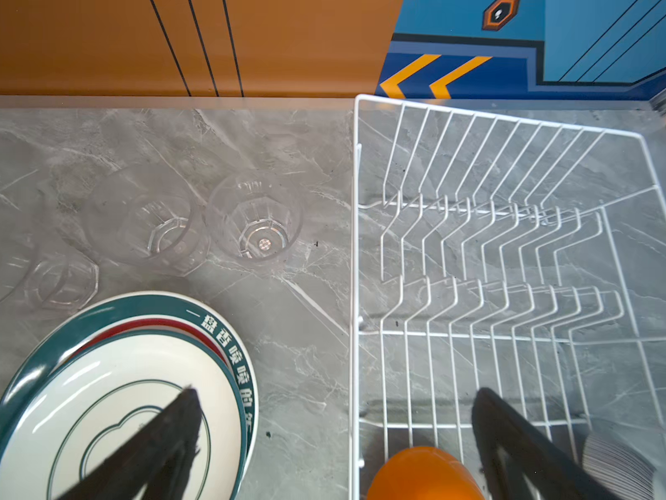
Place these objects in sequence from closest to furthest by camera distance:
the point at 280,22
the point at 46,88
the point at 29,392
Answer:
the point at 29,392 → the point at 280,22 → the point at 46,88

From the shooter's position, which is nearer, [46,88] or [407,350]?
[407,350]

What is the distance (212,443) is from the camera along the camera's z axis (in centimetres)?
24.3

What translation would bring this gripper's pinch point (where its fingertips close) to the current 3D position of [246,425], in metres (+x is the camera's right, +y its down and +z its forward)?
(-0.073, 0.088, 0.143)

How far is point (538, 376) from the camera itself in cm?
32.8

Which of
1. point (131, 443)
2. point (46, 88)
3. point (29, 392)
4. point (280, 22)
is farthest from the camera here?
point (46, 88)

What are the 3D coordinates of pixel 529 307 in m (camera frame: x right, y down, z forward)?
(0.252, 0.068, 0.354)

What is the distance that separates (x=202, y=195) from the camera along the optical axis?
341 millimetres

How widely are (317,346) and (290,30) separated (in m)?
0.352

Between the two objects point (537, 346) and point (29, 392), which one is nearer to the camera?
point (29, 392)

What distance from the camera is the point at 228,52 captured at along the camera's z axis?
0.356 meters

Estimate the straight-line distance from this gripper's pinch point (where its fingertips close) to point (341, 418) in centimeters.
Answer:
22.5

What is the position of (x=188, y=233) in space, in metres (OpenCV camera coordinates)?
(-0.165, -0.018, 0.325)

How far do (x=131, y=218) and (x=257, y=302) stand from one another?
16.9 cm

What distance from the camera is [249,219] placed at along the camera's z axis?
1.113 ft

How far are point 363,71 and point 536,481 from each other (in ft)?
1.467

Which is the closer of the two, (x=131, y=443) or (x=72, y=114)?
(x=131, y=443)

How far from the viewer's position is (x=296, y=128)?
0.387 metres

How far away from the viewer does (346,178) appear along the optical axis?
37.4 cm

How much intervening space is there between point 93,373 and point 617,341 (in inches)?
22.83

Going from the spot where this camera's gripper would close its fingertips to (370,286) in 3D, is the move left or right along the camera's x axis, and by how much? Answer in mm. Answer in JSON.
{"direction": "right", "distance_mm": 44}

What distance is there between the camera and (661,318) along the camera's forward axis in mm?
375

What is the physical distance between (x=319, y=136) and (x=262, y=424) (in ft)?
1.082

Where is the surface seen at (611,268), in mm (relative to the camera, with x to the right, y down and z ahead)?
(395, 24, 388)

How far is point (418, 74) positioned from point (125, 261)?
45.3cm

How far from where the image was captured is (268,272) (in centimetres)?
32.4

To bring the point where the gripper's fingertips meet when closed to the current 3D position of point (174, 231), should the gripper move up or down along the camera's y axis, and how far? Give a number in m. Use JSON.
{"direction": "up", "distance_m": 0.069}
